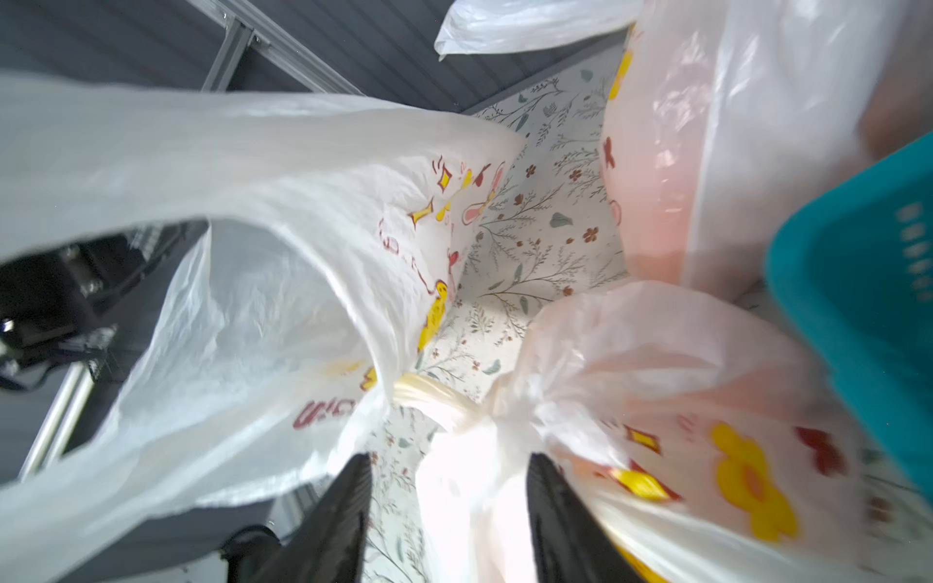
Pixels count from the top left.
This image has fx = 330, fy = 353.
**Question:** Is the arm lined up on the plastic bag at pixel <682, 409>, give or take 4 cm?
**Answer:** No

